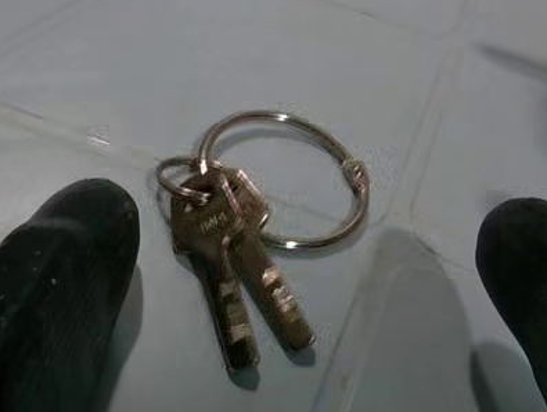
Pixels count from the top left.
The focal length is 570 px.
Quick one: pixel <346, 298> nearer the lens than pixel <226, 147>? Write 1 for yes and 0 for no.
Answer: 1
Using depth, how far is pixel <531, 158> from pixel <22, 114>? Tell me briefly.
Answer: Just about 14.3 centimetres.
Which one is less deep in the scene, pixel <315, 143> or pixel <338, 72>? Tell me briefly.
Answer: Pixel <315, 143> is nearer the lens.
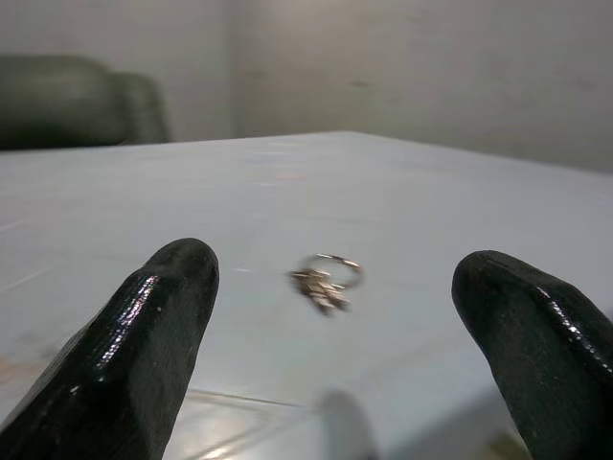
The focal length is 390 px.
Quick one: pixel <195, 337> nearer the lens than pixel <318, 278>? Write 1 for yes and 0 for no.
Answer: 1
Using depth, how far is the keys near <324, 282> from pixel <390, 372>? Tell me briefly.
Answer: Just about 8.9 centimetres.
Which one is less deep in the scene, pixel <555, 325> or the keys near <324, 282>? Tell me briefly.
Answer: Pixel <555, 325> is nearer the lens.
